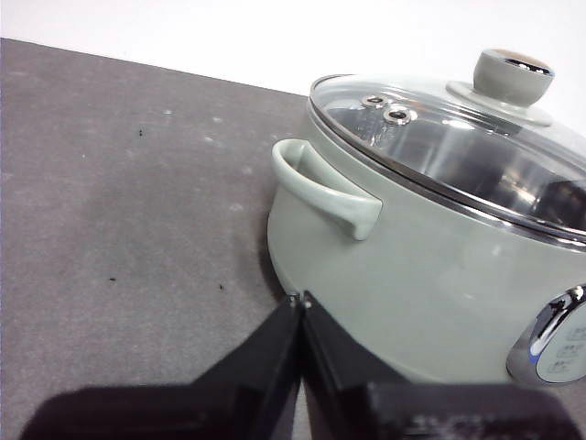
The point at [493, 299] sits 8 inches from the camera.
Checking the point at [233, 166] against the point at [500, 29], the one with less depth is the point at [233, 166].
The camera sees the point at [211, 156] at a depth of 19 inches.
